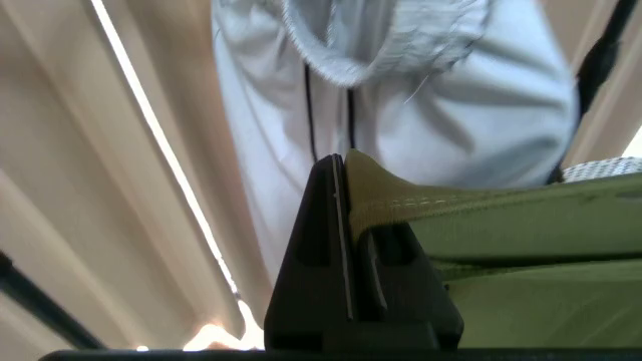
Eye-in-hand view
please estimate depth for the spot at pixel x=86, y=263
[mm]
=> 591
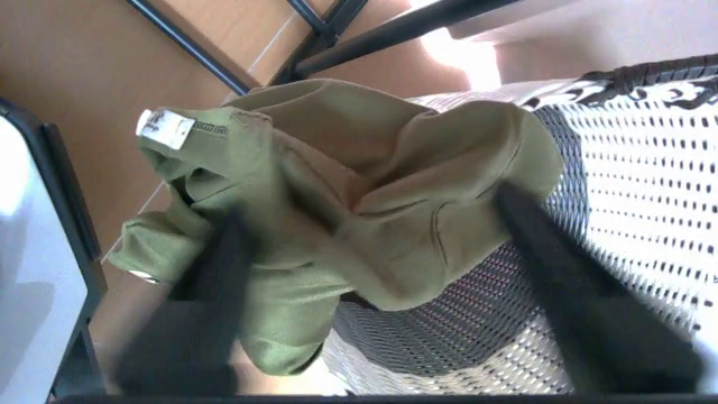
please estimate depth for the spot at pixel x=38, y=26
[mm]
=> 447
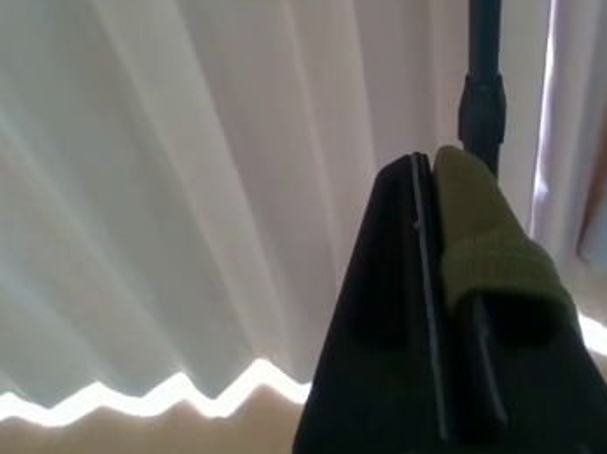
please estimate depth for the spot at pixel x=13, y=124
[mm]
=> 634
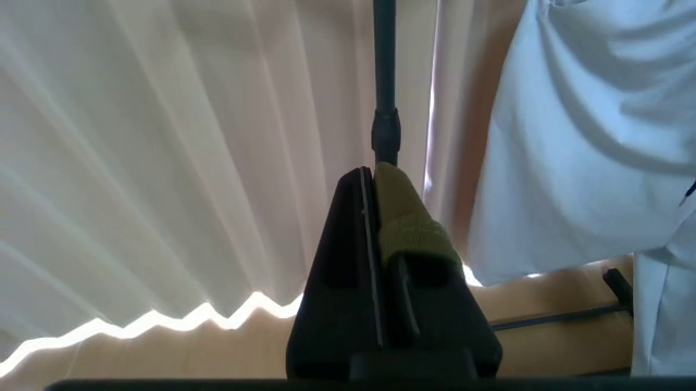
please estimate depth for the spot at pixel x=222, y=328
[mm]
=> 1064
